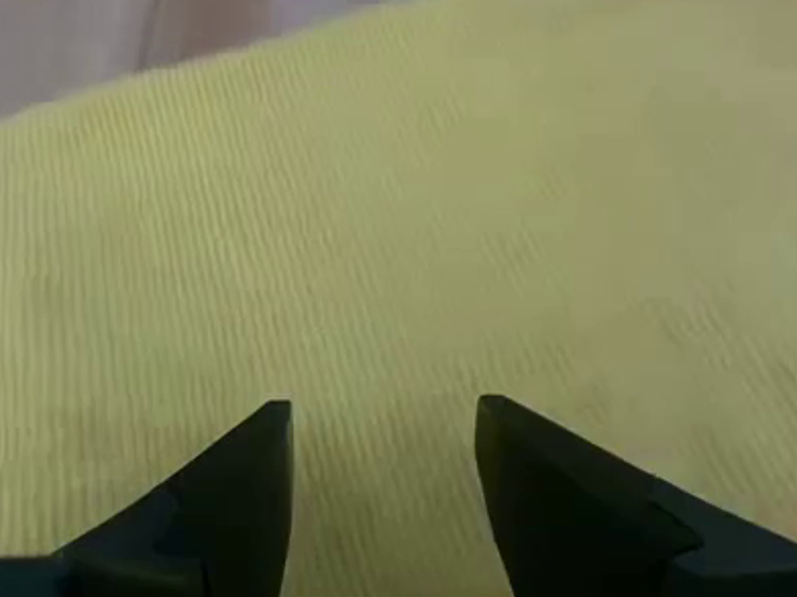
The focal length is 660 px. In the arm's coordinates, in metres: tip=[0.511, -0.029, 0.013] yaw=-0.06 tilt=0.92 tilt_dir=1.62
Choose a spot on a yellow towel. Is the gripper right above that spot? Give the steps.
Yellow towel: at (382, 327)
Spot straight below the gripper: (384, 447)
Offset right in the picture: about 0.001 m
Offset up in the picture: about 0.024 m
Picture right, in the arm's axes = (cos(yaw), sin(yaw)) = (cos(-0.06), sin(-0.06)) = (0.998, -0.060)
Picture up, in the arm's axes = (-sin(yaw), cos(yaw)) = (0.060, 0.998)
Move = offset right * picture right + offset up * picture up = 0.001 * (0.998, -0.060) + 0.024 * (0.060, 0.998) = (0.002, 0.024) m
New position = tip + move = (0.511, -0.029) + (0.002, 0.024) = (0.513, -0.005) m
Distance to move = sqrt(0.002^2 + 0.024^2) = 0.024 m
Lined up (within 0.02 m)? 0.024 >= 0.02, so no
